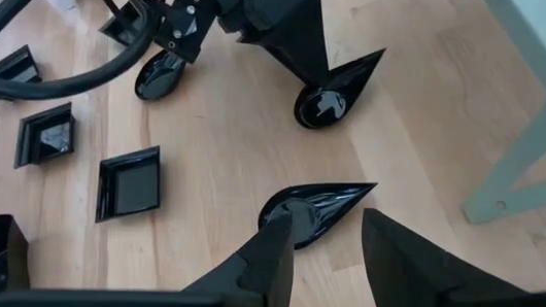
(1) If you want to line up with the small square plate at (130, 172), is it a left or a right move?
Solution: left
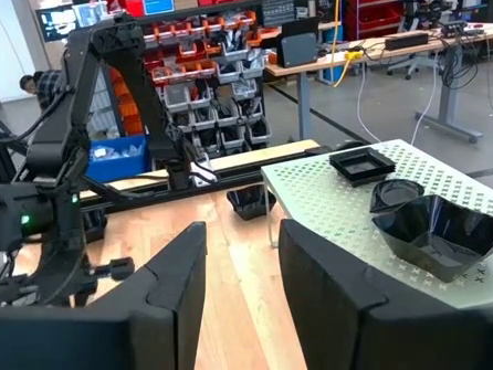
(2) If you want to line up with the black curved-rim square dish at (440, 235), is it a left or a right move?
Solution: right
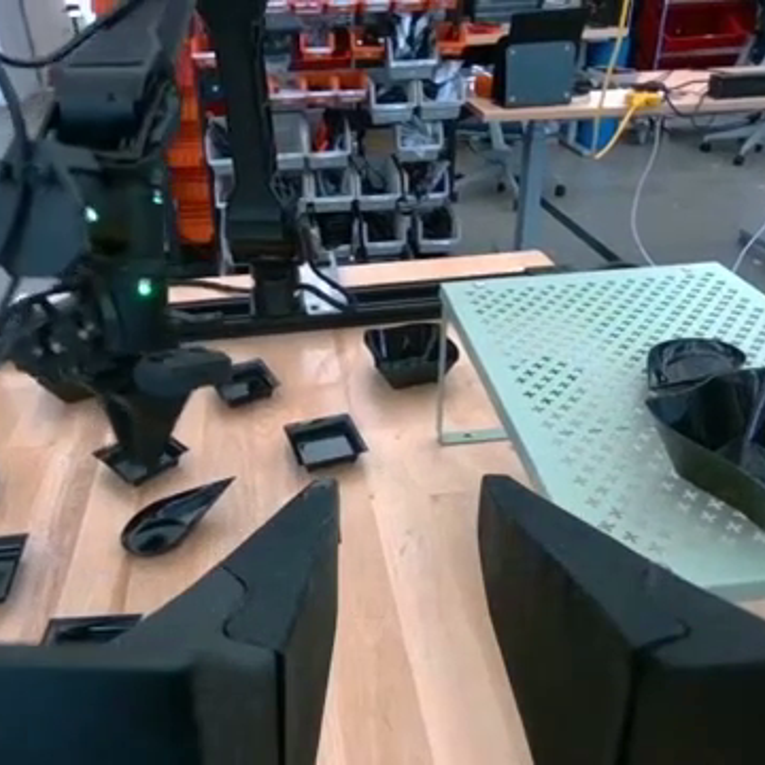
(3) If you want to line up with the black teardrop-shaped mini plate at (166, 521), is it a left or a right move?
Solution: left
